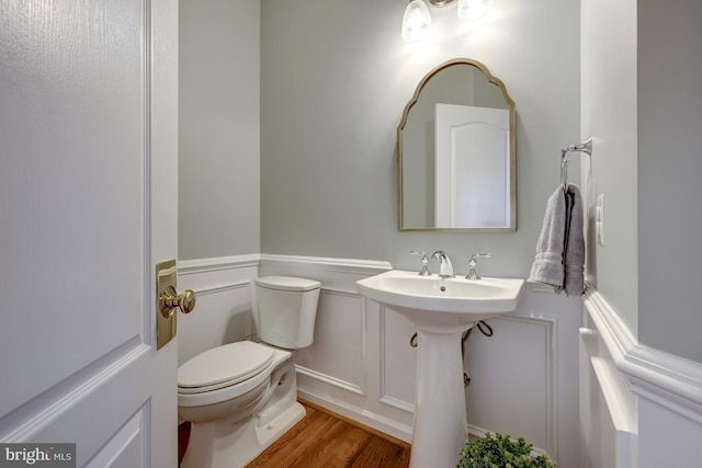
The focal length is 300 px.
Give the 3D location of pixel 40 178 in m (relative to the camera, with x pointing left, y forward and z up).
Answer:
(0.33, 0.32, 0.06)

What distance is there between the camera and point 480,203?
4.46 feet

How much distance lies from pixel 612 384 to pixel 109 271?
96 cm

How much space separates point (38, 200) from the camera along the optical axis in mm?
318

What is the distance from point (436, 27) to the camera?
1.46 metres

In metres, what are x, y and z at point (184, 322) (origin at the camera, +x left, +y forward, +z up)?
(0.92, 1.67, -0.49)

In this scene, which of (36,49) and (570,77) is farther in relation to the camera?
(570,77)

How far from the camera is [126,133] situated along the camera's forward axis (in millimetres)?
487

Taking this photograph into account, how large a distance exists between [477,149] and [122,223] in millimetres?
1354

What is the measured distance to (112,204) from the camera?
17.6 inches

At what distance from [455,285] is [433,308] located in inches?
13.3

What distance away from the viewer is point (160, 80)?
1.95 feet

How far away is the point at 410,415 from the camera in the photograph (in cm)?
153

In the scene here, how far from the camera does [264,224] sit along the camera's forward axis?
2133 mm

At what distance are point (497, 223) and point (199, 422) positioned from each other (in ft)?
5.15

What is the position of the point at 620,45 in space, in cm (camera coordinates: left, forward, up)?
(-52, 59, 37)

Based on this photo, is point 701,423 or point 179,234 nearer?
point 701,423

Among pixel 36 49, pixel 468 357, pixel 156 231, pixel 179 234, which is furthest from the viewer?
pixel 179 234

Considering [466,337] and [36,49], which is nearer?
[36,49]

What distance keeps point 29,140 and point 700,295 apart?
2.70ft

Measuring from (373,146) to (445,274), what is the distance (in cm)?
80

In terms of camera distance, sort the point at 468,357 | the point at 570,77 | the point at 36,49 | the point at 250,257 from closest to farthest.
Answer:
the point at 36,49 → the point at 570,77 → the point at 468,357 → the point at 250,257

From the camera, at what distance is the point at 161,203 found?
0.60m
